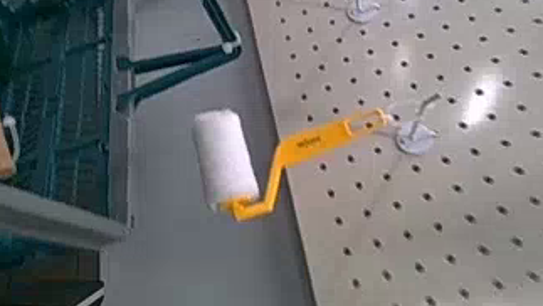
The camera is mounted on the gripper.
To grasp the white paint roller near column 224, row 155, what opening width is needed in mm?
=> 39 millimeters
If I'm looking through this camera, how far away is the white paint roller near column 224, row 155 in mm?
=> 288 millimeters
